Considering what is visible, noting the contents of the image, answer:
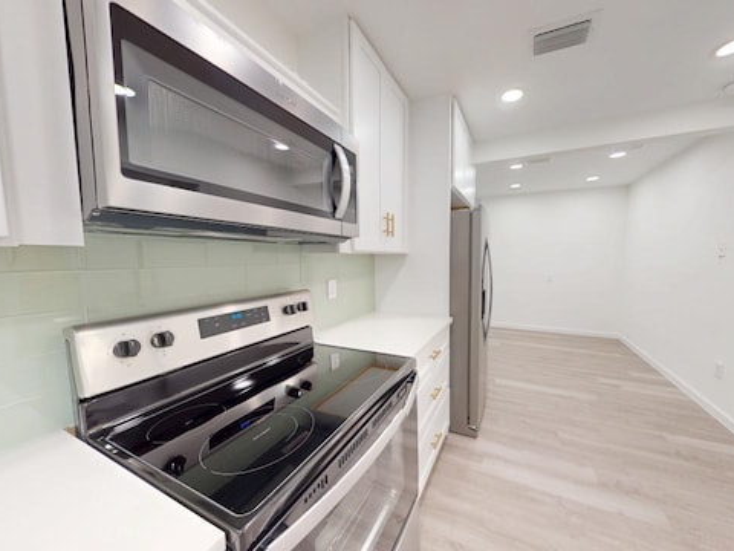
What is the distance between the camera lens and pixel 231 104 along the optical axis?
0.79 meters

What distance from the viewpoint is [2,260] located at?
0.80 metres

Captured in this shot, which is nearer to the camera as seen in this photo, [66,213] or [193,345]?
[66,213]

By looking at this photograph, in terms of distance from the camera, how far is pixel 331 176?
3.69 ft

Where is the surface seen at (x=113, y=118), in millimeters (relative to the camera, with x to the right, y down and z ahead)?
(-422, -271, 595)

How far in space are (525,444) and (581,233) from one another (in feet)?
12.5

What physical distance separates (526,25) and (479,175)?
2.44 m

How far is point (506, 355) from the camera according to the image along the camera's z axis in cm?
365

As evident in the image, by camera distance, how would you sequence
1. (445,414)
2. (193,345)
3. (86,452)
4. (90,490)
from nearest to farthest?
(90,490) → (86,452) → (193,345) → (445,414)

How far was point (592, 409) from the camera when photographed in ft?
7.58

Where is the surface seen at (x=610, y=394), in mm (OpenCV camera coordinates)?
(2349, 1127, 2539)

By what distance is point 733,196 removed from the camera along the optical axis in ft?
6.36

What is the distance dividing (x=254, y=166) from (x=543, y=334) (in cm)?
500

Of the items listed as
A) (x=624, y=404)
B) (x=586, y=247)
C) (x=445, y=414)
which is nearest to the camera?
(x=445, y=414)

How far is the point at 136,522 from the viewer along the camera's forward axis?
514mm

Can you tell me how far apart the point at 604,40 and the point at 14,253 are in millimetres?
2386

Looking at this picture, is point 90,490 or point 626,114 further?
point 626,114

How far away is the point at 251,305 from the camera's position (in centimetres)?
122

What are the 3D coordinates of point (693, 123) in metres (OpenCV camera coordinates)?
(2.38, -1.10, 1.84)

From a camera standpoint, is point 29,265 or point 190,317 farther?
point 190,317

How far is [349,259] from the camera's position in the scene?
6.40 ft

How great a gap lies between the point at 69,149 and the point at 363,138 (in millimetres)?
1143

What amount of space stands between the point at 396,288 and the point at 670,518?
76.0 inches
